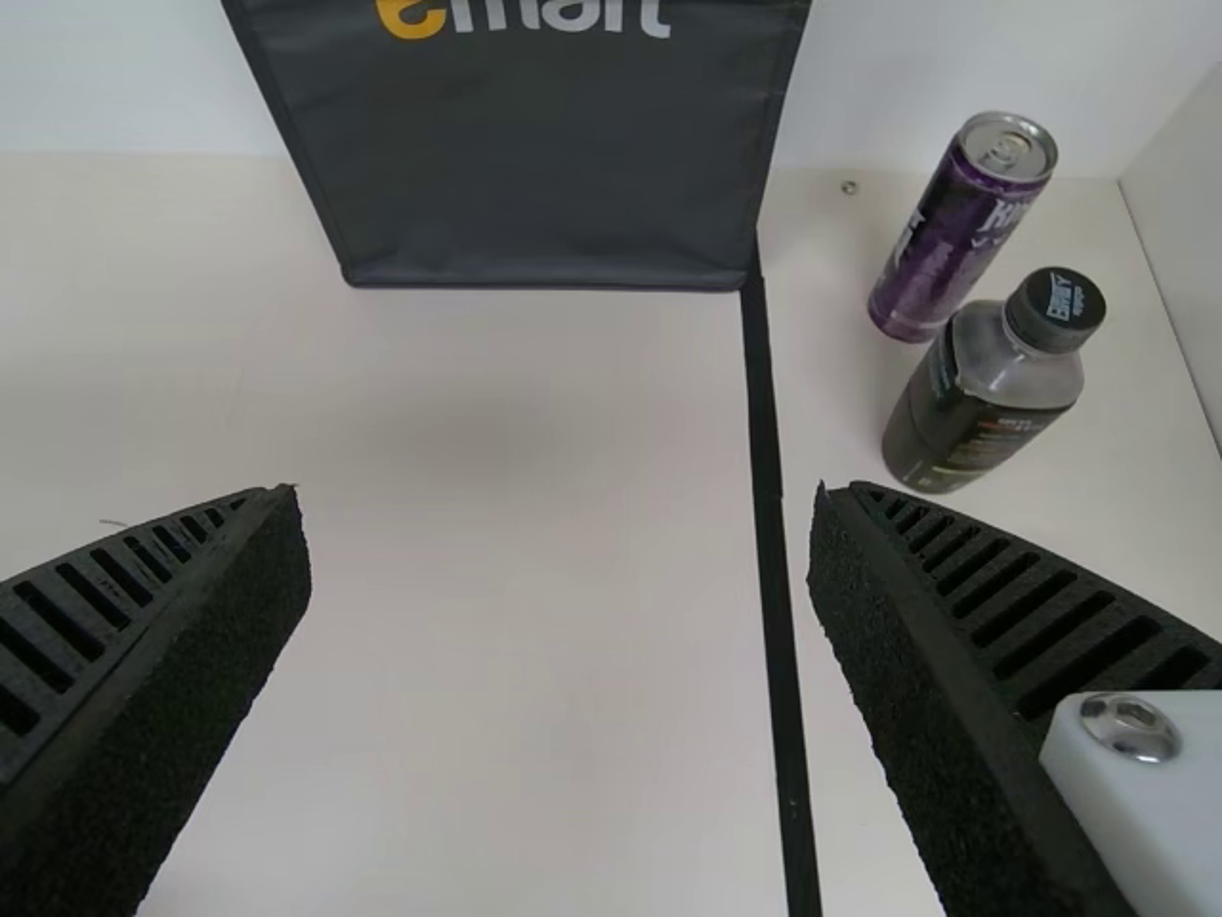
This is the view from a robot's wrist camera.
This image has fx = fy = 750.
Prompt: For a two-finger grasp, how wide is the bottle near x=999, y=373? [cm]
Response: Around 7.6 cm

Prompt: Measure the width of the black cap from the image. [cm]
Response: Around 3.8 cm

Prompt: Let me know the length of the can. [cm]
Response: Around 15.6 cm

